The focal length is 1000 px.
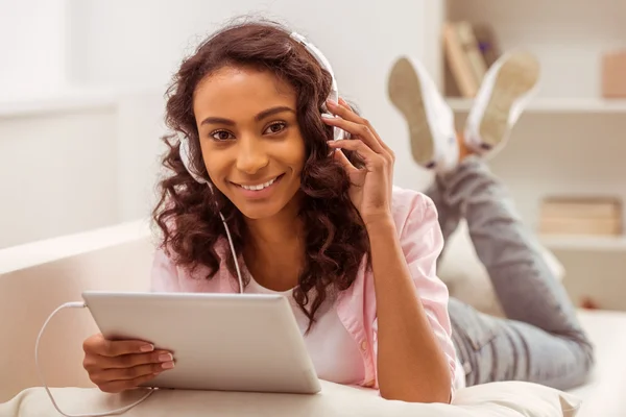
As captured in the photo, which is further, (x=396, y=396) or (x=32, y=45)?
(x=32, y=45)

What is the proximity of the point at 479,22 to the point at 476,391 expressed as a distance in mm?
2387

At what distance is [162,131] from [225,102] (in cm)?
214

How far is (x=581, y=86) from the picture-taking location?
134 inches

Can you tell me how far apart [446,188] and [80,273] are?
40.2 inches

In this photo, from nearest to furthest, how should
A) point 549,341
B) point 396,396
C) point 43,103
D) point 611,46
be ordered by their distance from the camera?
point 396,396, point 549,341, point 43,103, point 611,46

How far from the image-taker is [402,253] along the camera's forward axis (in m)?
1.28

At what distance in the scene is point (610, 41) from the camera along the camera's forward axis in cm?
336

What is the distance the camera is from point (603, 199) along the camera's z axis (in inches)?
132

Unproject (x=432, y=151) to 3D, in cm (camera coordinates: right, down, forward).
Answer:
(26, -12, 219)

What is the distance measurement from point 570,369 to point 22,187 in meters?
1.63

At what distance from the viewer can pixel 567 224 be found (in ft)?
10.9

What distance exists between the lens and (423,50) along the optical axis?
10.5 ft

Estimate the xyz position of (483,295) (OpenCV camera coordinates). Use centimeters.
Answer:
(39, 20, 229)

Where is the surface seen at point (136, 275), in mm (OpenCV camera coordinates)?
(-294, 112, 1661)

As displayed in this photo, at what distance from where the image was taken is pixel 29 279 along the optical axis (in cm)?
138

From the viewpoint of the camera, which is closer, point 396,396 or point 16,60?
point 396,396

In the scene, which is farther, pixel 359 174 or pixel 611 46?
pixel 611 46

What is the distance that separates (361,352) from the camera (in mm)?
1381

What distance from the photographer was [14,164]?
2768mm

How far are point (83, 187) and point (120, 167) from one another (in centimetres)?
23

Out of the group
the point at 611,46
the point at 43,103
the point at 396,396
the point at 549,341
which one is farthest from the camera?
the point at 611,46

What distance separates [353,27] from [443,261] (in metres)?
1.21
